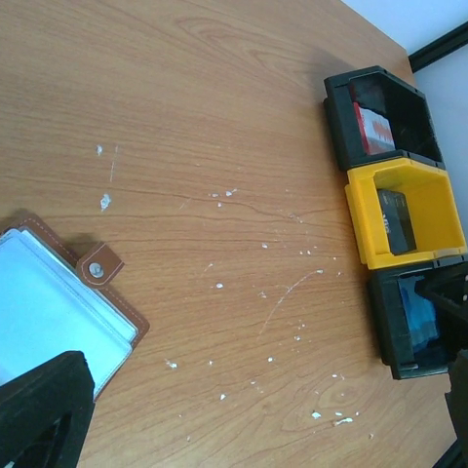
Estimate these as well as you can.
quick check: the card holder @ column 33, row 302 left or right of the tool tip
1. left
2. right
1.
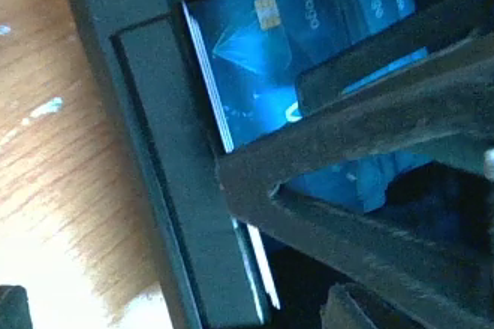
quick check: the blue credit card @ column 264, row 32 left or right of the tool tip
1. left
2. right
2.
